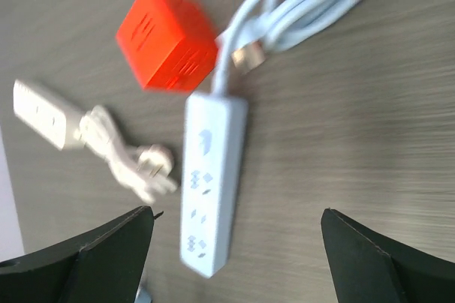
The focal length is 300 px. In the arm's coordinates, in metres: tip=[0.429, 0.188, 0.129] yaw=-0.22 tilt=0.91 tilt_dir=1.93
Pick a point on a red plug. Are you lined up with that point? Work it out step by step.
Red plug: at (166, 37)
Where the gripper would land, going straight down: (315, 185)
Gap right in the picture ~ -0.100 m
Gap up in the picture ~ 0.115 m
Picture right, in the arm's axes = (cos(yaw), sin(yaw)) = (cos(-0.22), sin(-0.22)) = (0.976, -0.218)
Picture up, in the arm's axes = (-sin(yaw), cos(yaw)) = (0.218, 0.976)
Move = gap right * picture right + gap up * picture up = -0.100 * (0.976, -0.218) + 0.115 * (0.218, 0.976) = (-0.073, 0.134) m
Goal = tip + move = (0.429, 0.188) + (-0.073, 0.134) = (0.356, 0.322) m
Length of the move = sqrt((-0.073)**2 + 0.134**2) = 0.153 m
Lined up (within 0.02 m)? 0.153 >= 0.02, so no
